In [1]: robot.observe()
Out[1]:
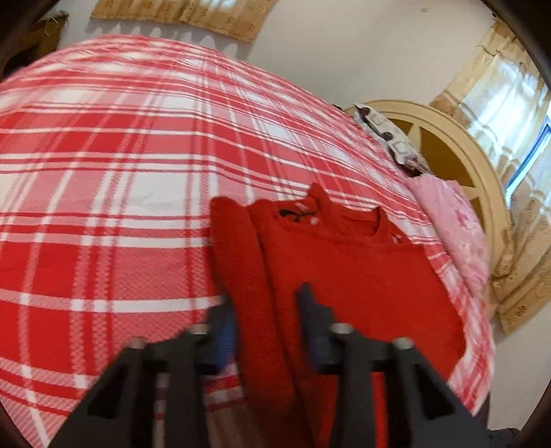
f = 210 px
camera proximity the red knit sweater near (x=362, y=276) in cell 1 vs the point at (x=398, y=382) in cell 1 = point at (x=398, y=382) in cell 1
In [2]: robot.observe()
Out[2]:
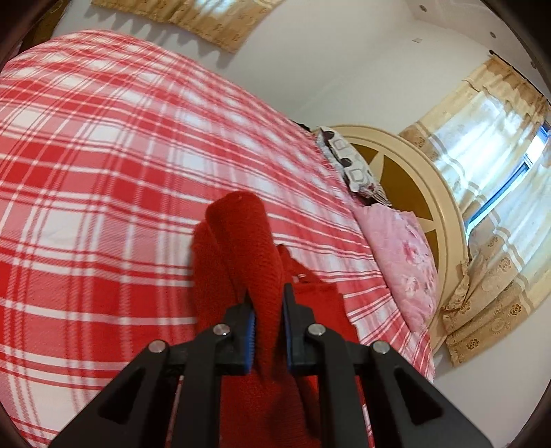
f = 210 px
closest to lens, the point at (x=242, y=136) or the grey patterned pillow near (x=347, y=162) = point at (x=242, y=136)
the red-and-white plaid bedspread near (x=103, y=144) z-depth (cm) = 20
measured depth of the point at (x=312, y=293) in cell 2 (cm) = 32
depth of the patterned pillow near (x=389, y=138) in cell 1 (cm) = 92
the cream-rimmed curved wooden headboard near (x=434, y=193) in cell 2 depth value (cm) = 92
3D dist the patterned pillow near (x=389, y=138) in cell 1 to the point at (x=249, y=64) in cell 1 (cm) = 82
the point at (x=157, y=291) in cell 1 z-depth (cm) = 10
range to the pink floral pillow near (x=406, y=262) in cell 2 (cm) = 69
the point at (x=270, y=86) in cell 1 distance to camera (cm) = 56
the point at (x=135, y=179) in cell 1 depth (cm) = 13
